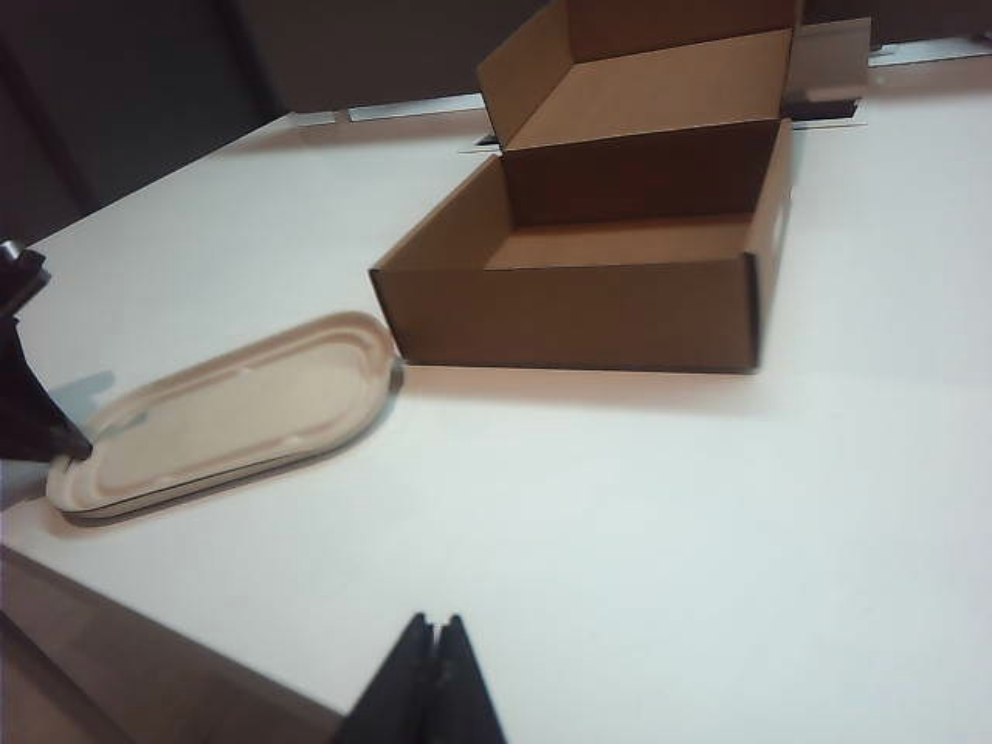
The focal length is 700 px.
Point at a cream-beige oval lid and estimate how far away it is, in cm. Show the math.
Pixel: (233, 411)
Endpoints: (46, 491), (398, 359)
Apparent span = sqrt((398 - 46)^2 + (491 - 359)^2) = 376 px
Physical span: about 20.1 cm
Distance from the camera = focal length * physical span / apparent span = 700 * 20.1 / 376 = 37.4 cm
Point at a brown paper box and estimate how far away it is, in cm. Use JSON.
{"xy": [574, 310], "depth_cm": 35.0}
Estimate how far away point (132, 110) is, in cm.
103.5
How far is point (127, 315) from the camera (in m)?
0.590
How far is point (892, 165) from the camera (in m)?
0.495
